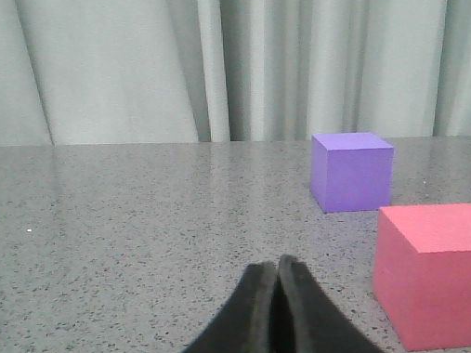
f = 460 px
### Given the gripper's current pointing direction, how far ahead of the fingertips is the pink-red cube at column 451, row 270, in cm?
10.5 centimeters along the approach axis.

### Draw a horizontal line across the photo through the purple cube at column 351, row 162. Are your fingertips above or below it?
In the photo, the fingertips are below the purple cube at column 351, row 162.

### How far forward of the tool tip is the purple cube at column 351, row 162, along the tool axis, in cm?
28.9 centimeters from the fingertips.

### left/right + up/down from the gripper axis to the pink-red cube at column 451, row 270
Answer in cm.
The alignment correction needed for the pink-red cube at column 451, row 270 in the gripper's own frame is 9.1 centimeters to the right and 4.8 centimeters down.

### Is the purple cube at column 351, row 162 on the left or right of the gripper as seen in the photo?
Right, judging by the image.

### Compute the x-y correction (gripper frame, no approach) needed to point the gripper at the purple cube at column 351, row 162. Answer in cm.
The in-plane displacement from the gripper axis to the purple cube at column 351, row 162 amounts to 7.2 centimeters to the right and 4.7 centimeters down.

